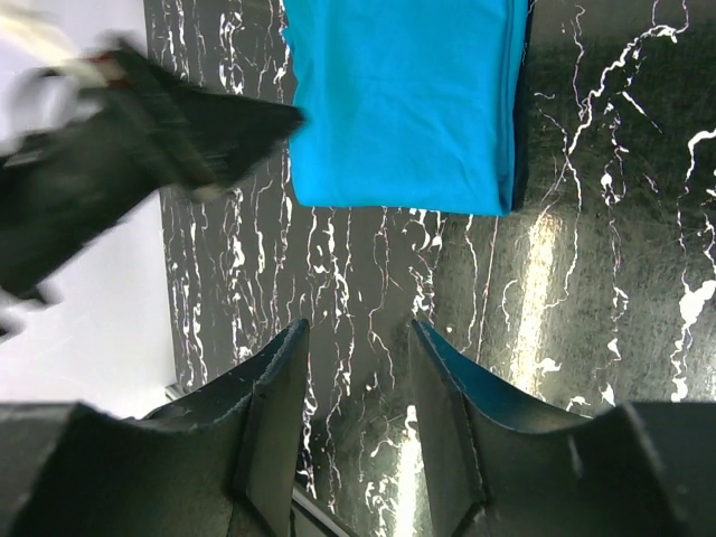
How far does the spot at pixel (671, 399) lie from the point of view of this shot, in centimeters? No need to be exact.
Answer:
About 26 cm from the camera.
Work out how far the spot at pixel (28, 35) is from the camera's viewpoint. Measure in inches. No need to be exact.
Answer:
The spot at pixel (28, 35) sits about 9 in away.
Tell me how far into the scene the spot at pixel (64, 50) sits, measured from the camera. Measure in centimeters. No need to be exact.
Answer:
Close to 22 cm.
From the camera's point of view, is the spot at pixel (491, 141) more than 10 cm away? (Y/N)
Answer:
Y
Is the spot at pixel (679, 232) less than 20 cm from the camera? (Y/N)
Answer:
N
